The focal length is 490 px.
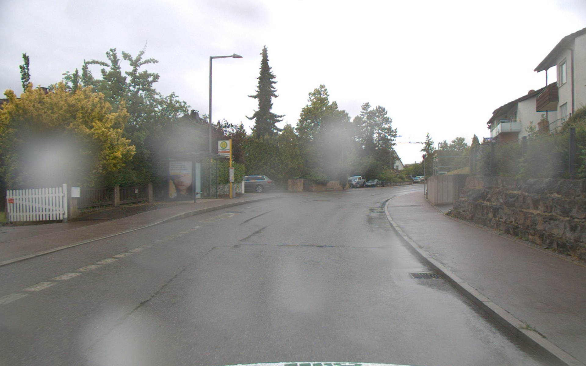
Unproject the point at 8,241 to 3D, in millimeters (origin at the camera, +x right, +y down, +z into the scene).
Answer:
(-6096, 1241, 10392)

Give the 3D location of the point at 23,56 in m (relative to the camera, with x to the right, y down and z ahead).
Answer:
(-9.64, -4.14, 17.31)

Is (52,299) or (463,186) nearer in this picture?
(52,299)

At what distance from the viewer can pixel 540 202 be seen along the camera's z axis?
10.8 m

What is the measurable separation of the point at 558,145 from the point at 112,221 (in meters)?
12.6

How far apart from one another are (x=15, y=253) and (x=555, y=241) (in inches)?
407

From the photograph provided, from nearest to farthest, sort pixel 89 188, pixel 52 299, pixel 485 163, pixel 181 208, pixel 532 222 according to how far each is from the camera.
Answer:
1. pixel 52 299
2. pixel 532 222
3. pixel 485 163
4. pixel 89 188
5. pixel 181 208

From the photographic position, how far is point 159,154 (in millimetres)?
23322

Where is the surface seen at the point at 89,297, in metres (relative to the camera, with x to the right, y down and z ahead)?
(-2.66, 1.43, 6.29)

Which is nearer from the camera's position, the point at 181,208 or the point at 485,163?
the point at 485,163

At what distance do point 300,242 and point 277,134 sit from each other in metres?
43.9

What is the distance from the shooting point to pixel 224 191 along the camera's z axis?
107 feet

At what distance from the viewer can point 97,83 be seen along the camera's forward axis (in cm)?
1997

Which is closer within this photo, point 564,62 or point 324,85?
point 564,62

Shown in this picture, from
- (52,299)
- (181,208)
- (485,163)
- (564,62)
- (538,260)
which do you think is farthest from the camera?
(564,62)

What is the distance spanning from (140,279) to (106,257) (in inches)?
79.8

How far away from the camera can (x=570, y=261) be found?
841cm

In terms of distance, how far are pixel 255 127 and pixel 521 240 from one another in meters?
44.1

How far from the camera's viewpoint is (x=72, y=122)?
15.7 meters

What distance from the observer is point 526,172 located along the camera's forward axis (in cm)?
1221

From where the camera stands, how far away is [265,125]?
53109 mm

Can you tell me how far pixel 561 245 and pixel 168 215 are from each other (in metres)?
12.1

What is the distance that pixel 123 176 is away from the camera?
64.6 ft
